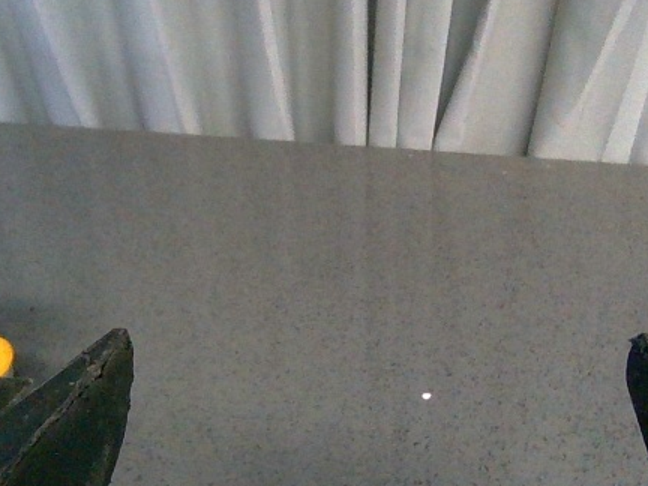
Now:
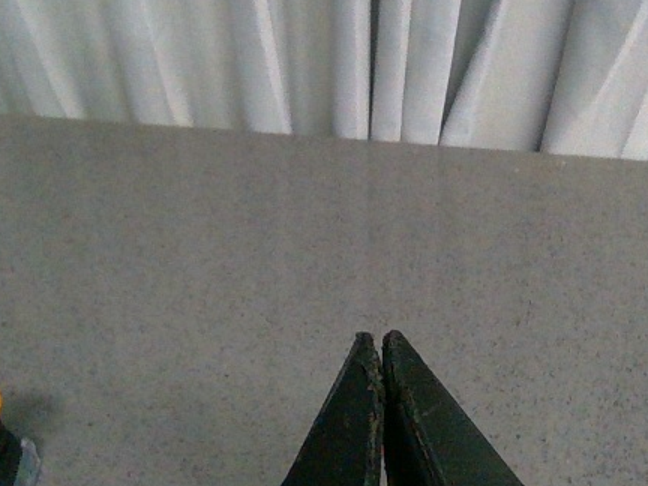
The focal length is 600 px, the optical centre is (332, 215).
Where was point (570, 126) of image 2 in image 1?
[554, 133]
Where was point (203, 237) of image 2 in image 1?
[213, 233]
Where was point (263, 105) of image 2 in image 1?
[268, 114]
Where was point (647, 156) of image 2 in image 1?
[625, 160]
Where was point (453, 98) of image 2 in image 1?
[445, 106]
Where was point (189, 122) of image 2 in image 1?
[198, 130]
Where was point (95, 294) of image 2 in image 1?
[114, 283]
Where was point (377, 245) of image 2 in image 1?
[374, 239]
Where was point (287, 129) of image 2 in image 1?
[290, 137]
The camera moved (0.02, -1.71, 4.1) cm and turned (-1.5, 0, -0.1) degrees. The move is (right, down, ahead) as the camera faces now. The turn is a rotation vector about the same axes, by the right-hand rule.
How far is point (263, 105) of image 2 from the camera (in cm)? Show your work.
Match in image 1: (268, 114)
Lens distortion: small
Without the rotation = (268, 114) rotated by (1.5, 0, 0.1) degrees = (268, 98)
Parallax in y = 98 − 105 = -7 px, too small to triangulate
Depth by eye ≈ 64.8 cm
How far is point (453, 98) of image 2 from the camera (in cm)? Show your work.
Match in image 1: (445, 106)
Lens distortion: small
Without the rotation = (445, 106) rotated by (1.5, 0, 0.1) degrees = (446, 90)
Parallax in y = 90 − 98 = -8 px, too small to triangulate
Depth by eye ≈ 59.8 cm
